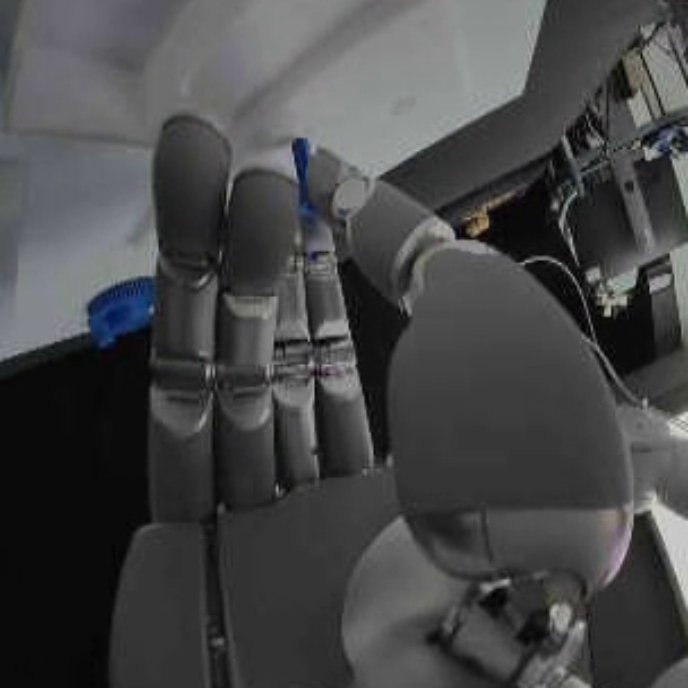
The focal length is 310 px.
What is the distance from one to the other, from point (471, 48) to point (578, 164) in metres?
1.095

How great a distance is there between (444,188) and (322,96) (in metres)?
0.381

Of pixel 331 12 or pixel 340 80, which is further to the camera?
pixel 340 80

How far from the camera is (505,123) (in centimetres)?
22.6

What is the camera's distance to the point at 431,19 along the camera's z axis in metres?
0.079

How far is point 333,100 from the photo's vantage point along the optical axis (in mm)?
109

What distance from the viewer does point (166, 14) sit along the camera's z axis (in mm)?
46

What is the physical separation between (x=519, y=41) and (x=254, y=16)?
0.440 ft

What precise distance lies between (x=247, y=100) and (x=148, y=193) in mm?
61

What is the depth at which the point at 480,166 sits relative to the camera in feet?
1.218

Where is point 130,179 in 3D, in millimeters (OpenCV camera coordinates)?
(-85, -48, 95)

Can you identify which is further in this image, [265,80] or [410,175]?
[410,175]

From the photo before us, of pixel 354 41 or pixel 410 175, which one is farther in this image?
pixel 410 175

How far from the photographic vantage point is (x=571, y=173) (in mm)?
760

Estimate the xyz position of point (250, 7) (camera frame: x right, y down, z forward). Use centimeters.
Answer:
(-2.6, -6.7, 5.5)

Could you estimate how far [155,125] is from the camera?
0.259 ft

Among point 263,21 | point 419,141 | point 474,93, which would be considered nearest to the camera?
point 263,21

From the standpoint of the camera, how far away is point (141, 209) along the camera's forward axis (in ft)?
0.385

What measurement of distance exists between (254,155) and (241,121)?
0.026m

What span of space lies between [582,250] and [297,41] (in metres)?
1.283

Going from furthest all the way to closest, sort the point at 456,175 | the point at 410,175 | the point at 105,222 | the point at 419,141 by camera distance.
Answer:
the point at 456,175
the point at 410,175
the point at 419,141
the point at 105,222

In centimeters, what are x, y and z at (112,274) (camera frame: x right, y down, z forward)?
(-15.1, -3.0, 16.2)

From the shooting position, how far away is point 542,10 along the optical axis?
0.082 metres
